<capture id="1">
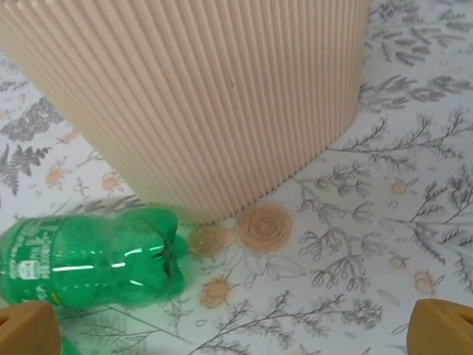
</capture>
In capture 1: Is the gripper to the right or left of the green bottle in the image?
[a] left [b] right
b
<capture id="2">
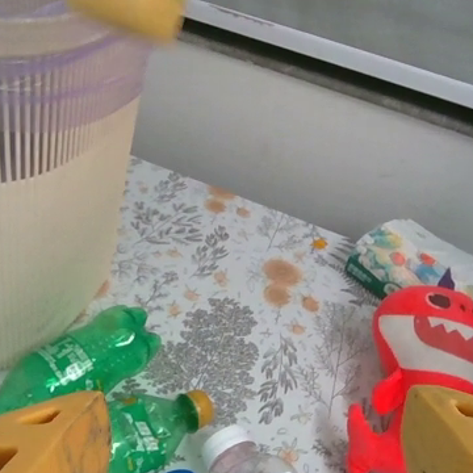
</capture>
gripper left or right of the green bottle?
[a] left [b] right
b
